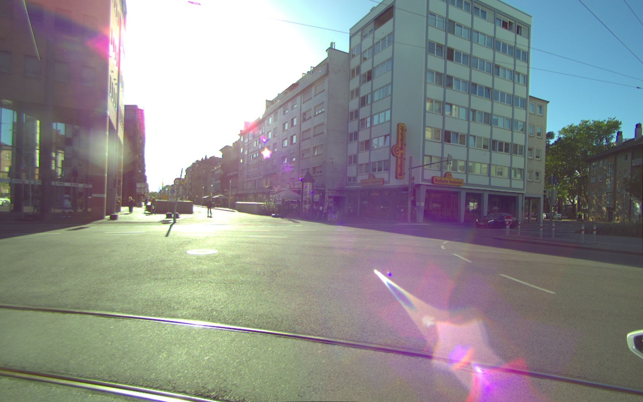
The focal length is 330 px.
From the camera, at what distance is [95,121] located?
21551 mm

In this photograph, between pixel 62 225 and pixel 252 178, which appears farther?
pixel 252 178

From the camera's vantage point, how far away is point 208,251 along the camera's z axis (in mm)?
8811

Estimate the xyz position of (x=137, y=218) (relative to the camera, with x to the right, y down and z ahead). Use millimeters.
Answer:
(-11499, 914, 20279)

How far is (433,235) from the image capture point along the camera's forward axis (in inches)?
751

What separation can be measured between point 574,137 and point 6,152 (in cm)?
9698

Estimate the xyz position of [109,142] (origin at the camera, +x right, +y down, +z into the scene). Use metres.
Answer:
(-17.37, -4.70, 26.65)

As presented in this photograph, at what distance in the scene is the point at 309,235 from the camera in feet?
47.9

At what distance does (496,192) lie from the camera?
39.9m

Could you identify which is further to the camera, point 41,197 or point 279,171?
point 279,171

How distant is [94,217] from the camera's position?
63.9ft

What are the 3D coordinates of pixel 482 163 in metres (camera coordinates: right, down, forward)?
(18.25, -4.39, 38.03)

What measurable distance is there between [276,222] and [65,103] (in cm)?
1550

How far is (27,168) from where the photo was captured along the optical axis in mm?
21561

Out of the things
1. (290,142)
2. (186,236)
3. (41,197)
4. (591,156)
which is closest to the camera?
(186,236)

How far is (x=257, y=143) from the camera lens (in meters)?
71.7

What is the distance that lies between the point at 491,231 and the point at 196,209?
32.8 meters

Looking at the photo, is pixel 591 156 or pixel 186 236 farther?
pixel 591 156

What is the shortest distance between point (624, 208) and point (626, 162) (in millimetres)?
7611

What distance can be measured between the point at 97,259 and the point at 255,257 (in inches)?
131

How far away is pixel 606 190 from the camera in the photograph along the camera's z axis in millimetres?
62656

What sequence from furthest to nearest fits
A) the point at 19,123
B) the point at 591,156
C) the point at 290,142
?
the point at 591,156 > the point at 290,142 > the point at 19,123

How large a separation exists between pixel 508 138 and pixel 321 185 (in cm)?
2373
